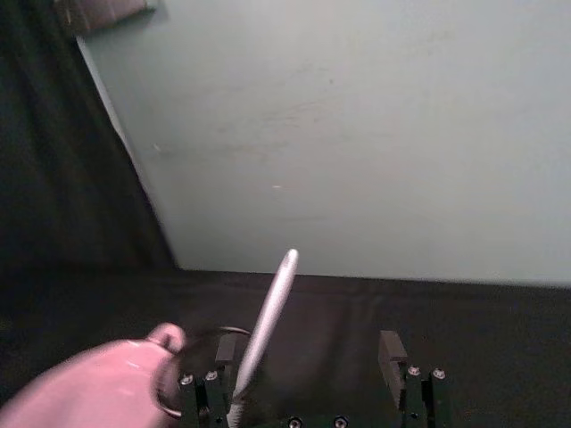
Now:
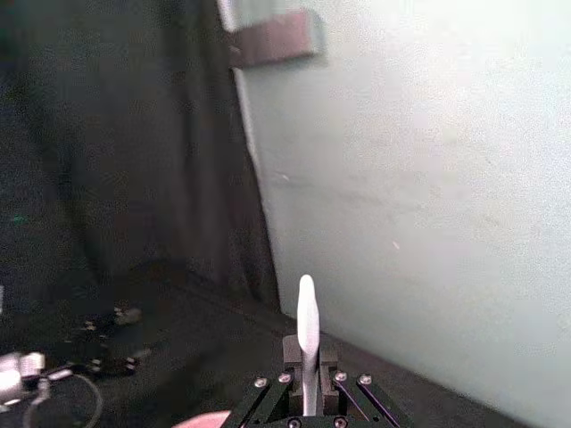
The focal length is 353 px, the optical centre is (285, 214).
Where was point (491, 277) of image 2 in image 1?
[359, 190]
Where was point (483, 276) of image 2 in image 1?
[353, 192]
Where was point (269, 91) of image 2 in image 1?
[118, 59]
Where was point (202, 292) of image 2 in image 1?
[84, 276]
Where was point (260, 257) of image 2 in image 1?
[151, 239]
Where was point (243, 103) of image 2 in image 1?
[93, 78]
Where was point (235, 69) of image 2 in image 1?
[79, 43]
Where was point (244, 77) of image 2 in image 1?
[89, 50]
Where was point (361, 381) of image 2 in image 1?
on the gripper
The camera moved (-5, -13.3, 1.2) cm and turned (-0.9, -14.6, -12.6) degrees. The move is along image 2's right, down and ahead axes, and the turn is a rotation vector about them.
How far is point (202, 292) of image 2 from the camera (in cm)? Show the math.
In image 1: (84, 276)
Lens distortion: small
Without the rotation = (84, 276) rotated by (0.9, 14.6, 12.6) degrees = (183, 233)
Disparity in y = 233 − 292 = -59 px
Pixels from centre = 233 − 214 = 19 px
Depth = (focal length × move down − pixels from centre × move ahead) / disparity = (353 × (-13.3) − 19 × 1.2) / (-59) = (-4694.9 − 22.8) / (-59) = -4717.7 / (-59) = 80.0 cm
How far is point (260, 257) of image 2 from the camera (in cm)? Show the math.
In image 1: (151, 239)
Lens distortion: small
Without the rotation = (151, 239) rotated by (0.9, 14.6, 12.6) degrees = (245, 214)
Disparity in y = 214 − 257 = -43 px
Pixels from centre = 214 − 214 = 0 px
Depth = (focal length × move down − pixels from centre × move ahead) / disparity = (353 × (-13.3) − 0 × 1.2) / (-43) = (-4694.9 − 0) / (-43) = -4694.9 / (-43) = 109.2 cm
